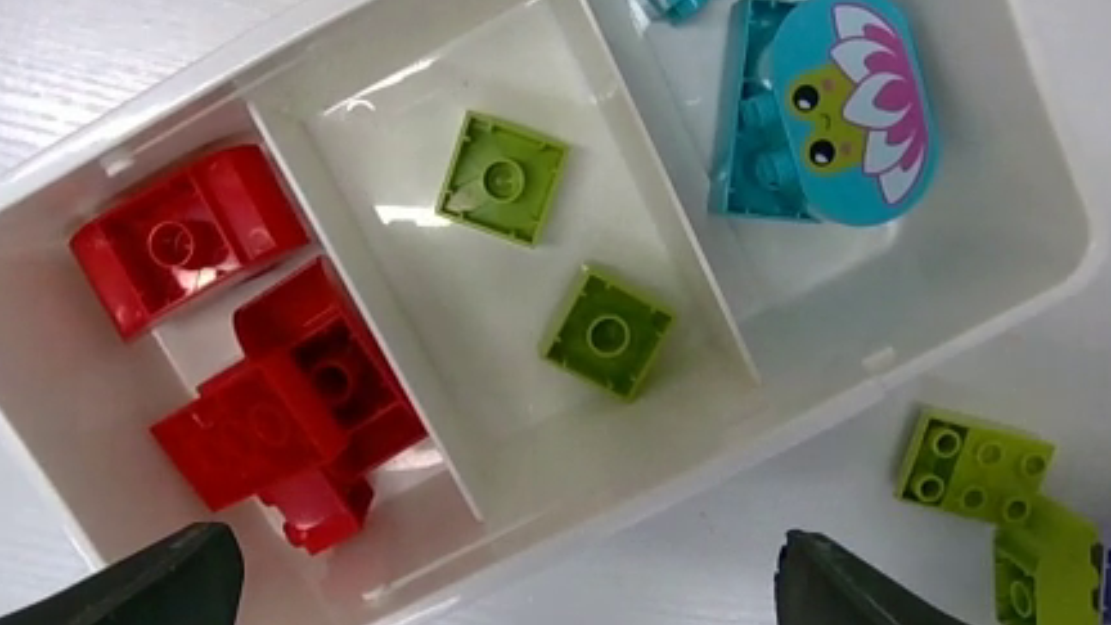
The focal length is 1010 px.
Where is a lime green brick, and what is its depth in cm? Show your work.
Position in the image: (981, 469)
Endpoints: (908, 450), (1040, 486)
Span in pixels = sqrt((1040 - 908)^2 + (486 - 450)^2) = 137 px
Actual span: about 4.8 cm
Distance = focal length * actual span / span in pixels = 1010 * 4.8 / 137 = 35.4 cm
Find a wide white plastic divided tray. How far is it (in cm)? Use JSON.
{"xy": [513, 16], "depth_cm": 30.7}
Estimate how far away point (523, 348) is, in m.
0.333
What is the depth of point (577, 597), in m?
0.363
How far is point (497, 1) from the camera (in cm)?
29.1
